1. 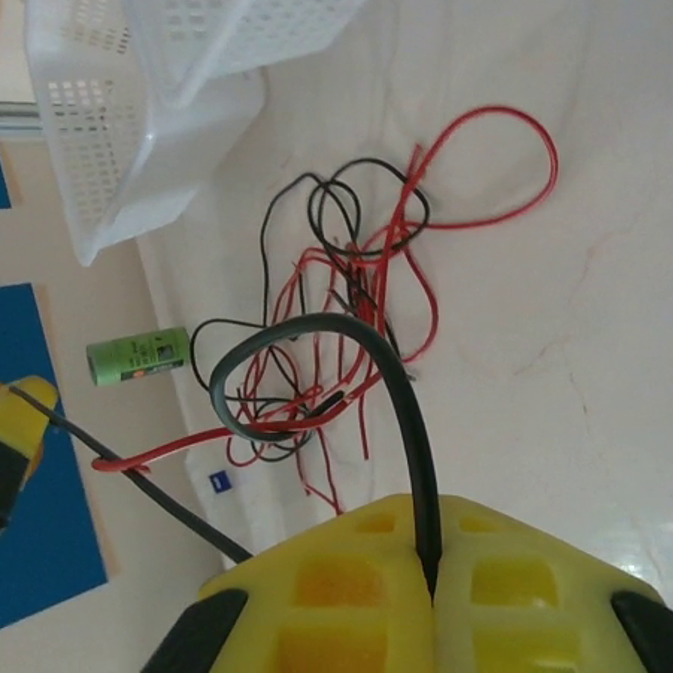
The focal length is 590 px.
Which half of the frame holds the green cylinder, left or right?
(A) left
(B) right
A
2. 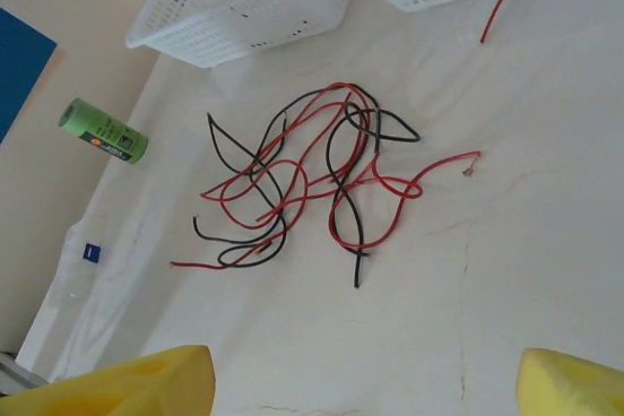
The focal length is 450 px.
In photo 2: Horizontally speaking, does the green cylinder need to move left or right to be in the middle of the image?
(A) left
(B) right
B
